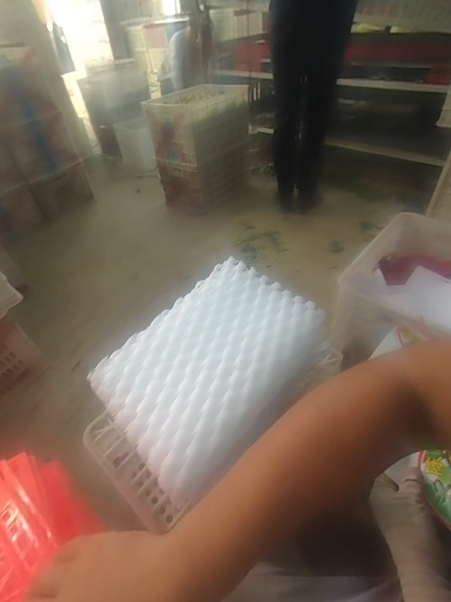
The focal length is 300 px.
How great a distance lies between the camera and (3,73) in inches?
66.12

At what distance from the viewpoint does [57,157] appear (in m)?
2.105

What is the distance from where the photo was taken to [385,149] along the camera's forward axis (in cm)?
171.1

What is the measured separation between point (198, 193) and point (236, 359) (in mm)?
1590

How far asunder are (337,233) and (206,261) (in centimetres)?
83.7

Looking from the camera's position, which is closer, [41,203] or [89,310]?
[89,310]

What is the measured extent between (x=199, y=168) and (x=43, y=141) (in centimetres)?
107.7

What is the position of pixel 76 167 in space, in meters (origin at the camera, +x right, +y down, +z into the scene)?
(-1.102, -0.988, 2.234)

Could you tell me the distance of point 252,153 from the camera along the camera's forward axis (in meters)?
2.370

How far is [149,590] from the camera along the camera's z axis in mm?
196

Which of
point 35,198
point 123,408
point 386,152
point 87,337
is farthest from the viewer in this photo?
point 35,198

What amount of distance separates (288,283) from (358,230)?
2.179 ft

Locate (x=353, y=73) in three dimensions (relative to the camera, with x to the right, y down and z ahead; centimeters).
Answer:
(76.4, -136.5, 180.5)

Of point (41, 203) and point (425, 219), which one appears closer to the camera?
point (425, 219)

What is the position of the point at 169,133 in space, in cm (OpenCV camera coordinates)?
(-33.9, -100.4, 180.8)

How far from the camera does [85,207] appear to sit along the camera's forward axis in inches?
88.95

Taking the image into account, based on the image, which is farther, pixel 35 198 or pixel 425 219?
pixel 35 198

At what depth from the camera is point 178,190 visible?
6.904 ft

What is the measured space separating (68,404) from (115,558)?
0.957 meters

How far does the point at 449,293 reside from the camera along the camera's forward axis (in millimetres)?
874

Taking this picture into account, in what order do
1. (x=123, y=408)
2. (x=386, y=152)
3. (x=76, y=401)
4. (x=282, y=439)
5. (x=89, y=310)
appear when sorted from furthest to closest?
(x=386, y=152) → (x=89, y=310) → (x=76, y=401) → (x=123, y=408) → (x=282, y=439)

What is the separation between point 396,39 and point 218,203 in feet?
3.707

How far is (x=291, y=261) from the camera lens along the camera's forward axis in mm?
1484
